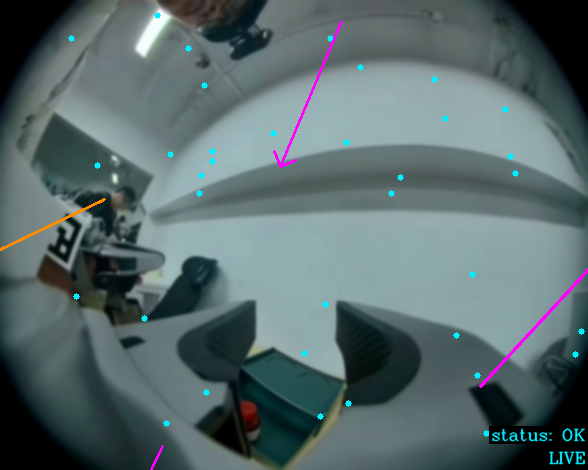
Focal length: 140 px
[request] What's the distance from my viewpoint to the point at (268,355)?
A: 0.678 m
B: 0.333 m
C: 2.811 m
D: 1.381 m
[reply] B
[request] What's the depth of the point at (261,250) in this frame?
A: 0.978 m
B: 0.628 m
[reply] B
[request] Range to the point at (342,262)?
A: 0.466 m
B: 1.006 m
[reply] A
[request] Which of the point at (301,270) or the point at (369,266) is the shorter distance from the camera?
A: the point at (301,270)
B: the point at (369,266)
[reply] B
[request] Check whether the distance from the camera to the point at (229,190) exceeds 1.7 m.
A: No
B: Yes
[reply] A
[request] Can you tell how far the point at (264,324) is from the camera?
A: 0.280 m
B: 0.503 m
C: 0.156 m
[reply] B
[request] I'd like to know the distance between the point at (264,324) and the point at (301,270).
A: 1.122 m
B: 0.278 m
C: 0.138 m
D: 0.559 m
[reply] B
